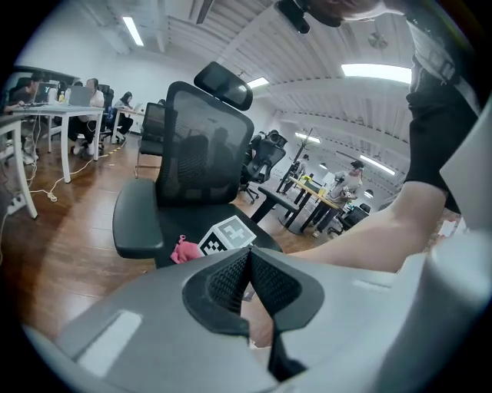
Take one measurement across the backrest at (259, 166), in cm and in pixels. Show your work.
Physical size ~ 62.4 cm
Endpoints: (251, 180), (275, 143)
Size in pixels = sqrt((275 - 251)**2 + (180 - 143)**2) = 44 px
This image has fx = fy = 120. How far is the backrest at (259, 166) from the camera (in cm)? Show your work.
Depth = focal length * physical size / size in pixels = 120 * 62.4 / 44 = 170.2 cm
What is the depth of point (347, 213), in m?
2.328
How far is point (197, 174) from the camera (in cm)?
49.3
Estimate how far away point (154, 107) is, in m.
1.004
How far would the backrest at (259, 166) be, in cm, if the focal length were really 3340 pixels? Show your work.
Depth = focal length * physical size / size in pixels = 3340 * 62.4 / 44 = 4736.7 cm
